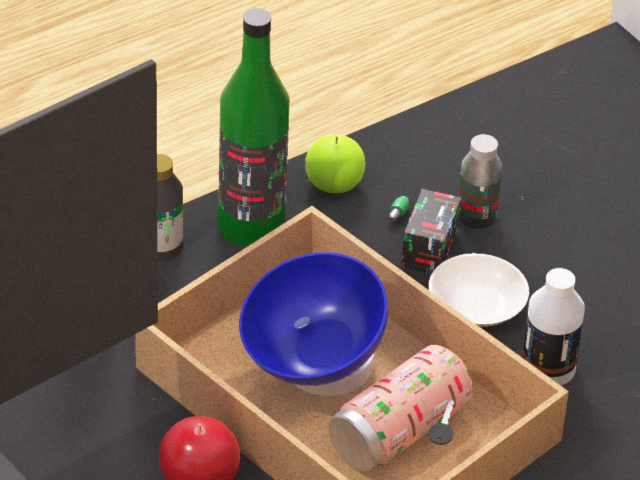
Prompt: How far from the camera would you say the jar at (400, 408) is?
Response: 9.0 feet.

Prompt: Is point (579, 162) less than 18 feet from the camera? (yes/no)
Response: Yes.

Prompt: Depth reading at the bottle at (480, 183)?
Response: 9.8 feet.

Prompt: Which is further into the scene, point (196, 191) or the plug at (398, 208)?
Response: Point (196, 191).

Prompt: What's the range from the camera to point (387, 372)?
Response: 9.4 feet.

Prompt: Is it point (191, 193) or point (462, 141) that's closer to the camera?
Response: Point (462, 141).

